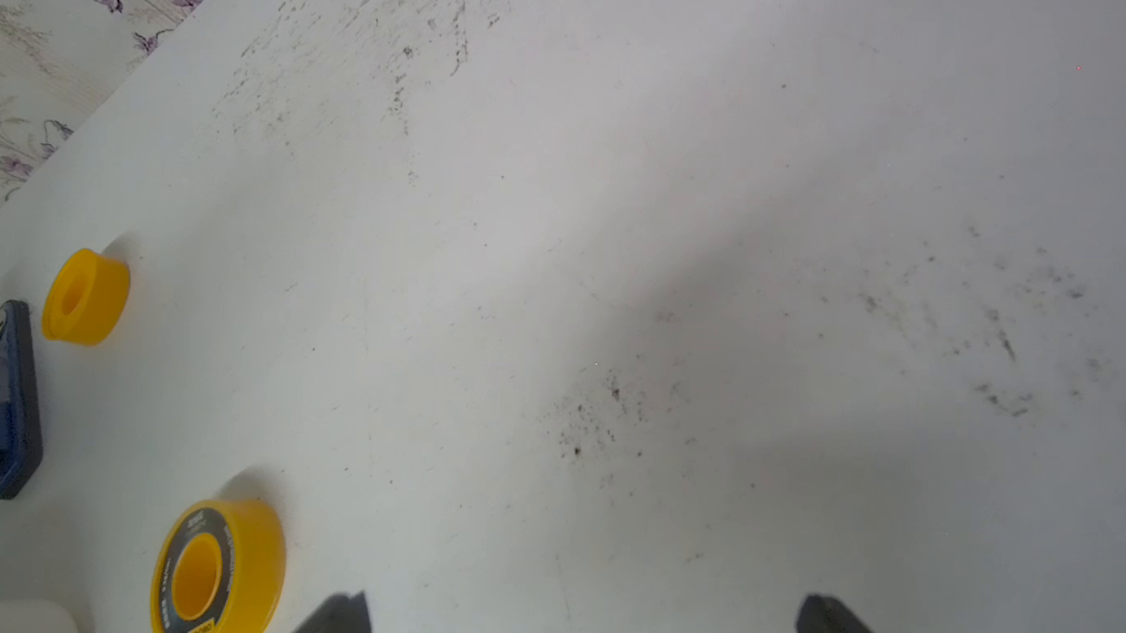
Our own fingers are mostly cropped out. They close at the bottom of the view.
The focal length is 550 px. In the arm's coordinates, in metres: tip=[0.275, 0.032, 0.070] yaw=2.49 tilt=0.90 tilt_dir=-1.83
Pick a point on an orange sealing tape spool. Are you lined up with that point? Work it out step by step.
Orange sealing tape spool: at (89, 291)
Spot straight below the gripper: (679, 589)
Offset right in the picture ≈ -0.345 m
Offset up in the picture ≈ 0.138 m
Picture right, in the arm's axes = (cos(yaw), sin(yaw)) = (cos(2.49), sin(2.49)) = (-0.795, 0.606)
Picture up, in the arm's axes = (-sin(yaw), cos(yaw)) = (-0.606, -0.795)
Move = offset right × picture right + offset up × picture up = -0.345 × (-0.795, 0.606) + 0.138 × (-0.606, -0.795) = (0.191, -0.319) m
New position = tip + move = (0.275, 0.032) + (0.191, -0.319) = (0.466, -0.287) m
Distance to move = √(0.191² + (-0.319)²) = 0.372 m
Lined up (within 0.02 m)? 0.372 ≥ 0.02, so no
